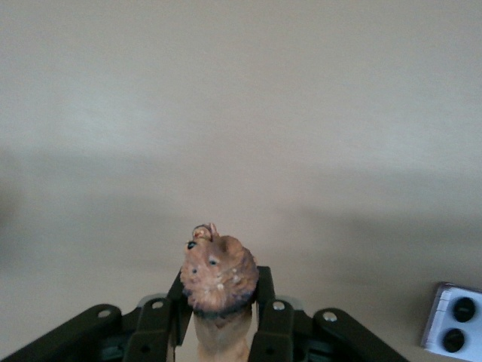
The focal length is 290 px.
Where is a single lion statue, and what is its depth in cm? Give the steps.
Location: (219, 281)
Endpoints: (183, 292), (254, 292)
Apparent size = 254 - 183 = 71 px
True size ~ 3.0 cm
Depth = focal length * true size / apparent size = 290 * 3.0 / 71 = 12.3 cm
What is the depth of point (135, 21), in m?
0.329
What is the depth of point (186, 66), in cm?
33.3
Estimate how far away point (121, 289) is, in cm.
36.7
